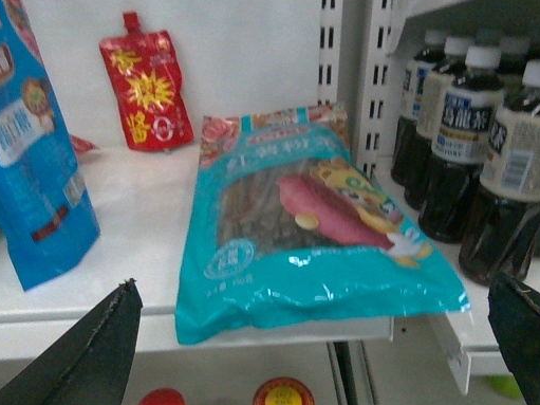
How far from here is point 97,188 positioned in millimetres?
501

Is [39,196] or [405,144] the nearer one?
[39,196]

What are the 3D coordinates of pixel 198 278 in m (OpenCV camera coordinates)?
(-0.055, 0.059, 0.326)

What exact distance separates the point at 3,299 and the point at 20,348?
0.042m

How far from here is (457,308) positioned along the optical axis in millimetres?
283

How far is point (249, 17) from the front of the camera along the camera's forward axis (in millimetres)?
547

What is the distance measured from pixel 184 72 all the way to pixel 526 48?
16.22 inches

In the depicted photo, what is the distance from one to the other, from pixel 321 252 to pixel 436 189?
21.6 cm

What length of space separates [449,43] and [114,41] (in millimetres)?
404

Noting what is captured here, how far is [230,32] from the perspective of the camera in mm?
553

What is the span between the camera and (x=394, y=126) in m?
0.628

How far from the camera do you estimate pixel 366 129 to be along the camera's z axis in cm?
63.3

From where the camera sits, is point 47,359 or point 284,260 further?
point 284,260

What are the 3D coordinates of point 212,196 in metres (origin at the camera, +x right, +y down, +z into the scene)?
(-0.058, -0.006, 0.434)

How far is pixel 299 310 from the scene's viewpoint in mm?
291

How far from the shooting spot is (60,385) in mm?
68

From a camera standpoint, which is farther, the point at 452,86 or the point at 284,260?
the point at 452,86

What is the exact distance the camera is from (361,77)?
60.5cm

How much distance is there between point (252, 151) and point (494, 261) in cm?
27.4

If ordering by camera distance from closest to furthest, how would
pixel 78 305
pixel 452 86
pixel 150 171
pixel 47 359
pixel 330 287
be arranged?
pixel 47 359
pixel 330 287
pixel 78 305
pixel 452 86
pixel 150 171

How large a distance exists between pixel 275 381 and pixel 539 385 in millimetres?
456

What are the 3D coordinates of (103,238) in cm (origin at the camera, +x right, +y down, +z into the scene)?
(-16.1, 3.5, 40.9)

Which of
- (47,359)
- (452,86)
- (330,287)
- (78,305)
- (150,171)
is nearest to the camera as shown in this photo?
(47,359)
